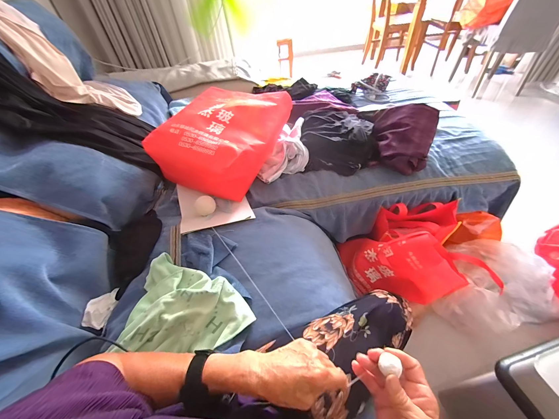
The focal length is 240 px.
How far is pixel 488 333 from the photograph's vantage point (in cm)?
67.5

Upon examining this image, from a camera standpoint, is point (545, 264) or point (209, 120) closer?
point (209, 120)

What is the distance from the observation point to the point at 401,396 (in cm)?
29.4

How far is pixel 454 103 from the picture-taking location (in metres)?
1.31

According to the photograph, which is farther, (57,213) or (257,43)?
(257,43)

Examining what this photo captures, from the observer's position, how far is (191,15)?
57.53 inches

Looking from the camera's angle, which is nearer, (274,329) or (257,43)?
(274,329)

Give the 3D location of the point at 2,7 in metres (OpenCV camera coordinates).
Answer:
(-0.862, -0.629, 0.731)

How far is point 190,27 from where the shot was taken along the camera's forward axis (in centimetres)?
150.1

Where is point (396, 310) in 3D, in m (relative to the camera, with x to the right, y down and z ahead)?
(0.236, 0.205, 0.475)

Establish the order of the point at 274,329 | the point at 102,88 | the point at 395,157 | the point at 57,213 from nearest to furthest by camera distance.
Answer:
the point at 274,329, the point at 57,213, the point at 395,157, the point at 102,88

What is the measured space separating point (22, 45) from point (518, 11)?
3012 mm

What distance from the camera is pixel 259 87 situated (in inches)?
48.64

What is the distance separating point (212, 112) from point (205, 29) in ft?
3.84

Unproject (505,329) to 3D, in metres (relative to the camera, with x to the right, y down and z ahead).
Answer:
(0.675, 0.358, 0.703)

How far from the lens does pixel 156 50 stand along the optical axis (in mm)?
1525

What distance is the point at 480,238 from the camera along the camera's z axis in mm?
834

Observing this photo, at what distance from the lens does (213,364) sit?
1.002 ft

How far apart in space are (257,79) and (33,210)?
108.3cm

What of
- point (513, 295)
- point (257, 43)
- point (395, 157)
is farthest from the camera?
point (257, 43)

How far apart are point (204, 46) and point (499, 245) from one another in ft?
6.07

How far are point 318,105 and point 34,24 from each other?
1003mm

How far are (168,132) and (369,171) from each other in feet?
2.06
